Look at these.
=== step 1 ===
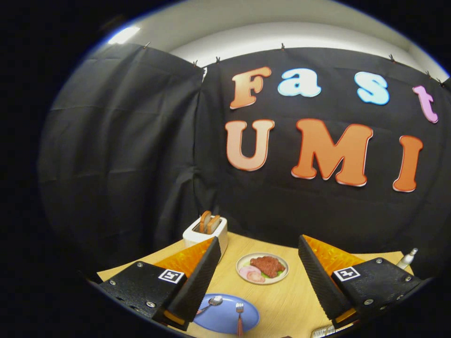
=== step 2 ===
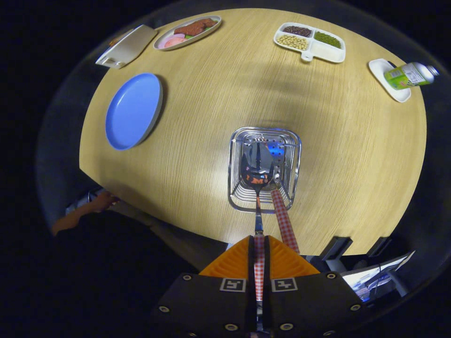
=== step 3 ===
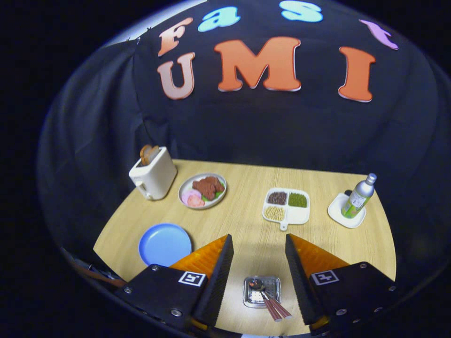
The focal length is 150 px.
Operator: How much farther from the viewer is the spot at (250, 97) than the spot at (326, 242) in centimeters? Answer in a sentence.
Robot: The offset in depth of the spot at (250, 97) relative to the spot at (326, 242) is 25.7cm.
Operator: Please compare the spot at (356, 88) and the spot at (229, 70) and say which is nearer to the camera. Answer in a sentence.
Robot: Between the spot at (356, 88) and the spot at (229, 70), the lens is nearest to the spot at (356, 88).
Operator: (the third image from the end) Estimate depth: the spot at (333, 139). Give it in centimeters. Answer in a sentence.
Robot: The scene depth at the spot at (333, 139) is 54.2cm.
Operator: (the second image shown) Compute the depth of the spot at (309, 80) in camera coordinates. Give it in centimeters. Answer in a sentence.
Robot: From where the picture was taken, the spot at (309, 80) is about 19.7cm away.
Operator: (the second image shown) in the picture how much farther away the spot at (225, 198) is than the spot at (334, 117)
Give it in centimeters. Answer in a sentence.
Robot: The distance from the camera to the spot at (225, 198) exceeds that to the spot at (334, 117) by 8.2cm.
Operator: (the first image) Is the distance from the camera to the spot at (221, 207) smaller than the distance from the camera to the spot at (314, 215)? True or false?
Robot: false
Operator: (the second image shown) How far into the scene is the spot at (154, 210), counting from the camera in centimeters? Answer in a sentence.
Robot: The camera is separated from the spot at (154, 210) by 33.8cm.
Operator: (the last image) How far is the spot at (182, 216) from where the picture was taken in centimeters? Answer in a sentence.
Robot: The depth of the spot at (182, 216) is 52.3cm.
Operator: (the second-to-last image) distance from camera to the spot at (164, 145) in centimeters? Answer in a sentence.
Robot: Judging by eye, the spot at (164, 145) is 29.9cm from the camera.
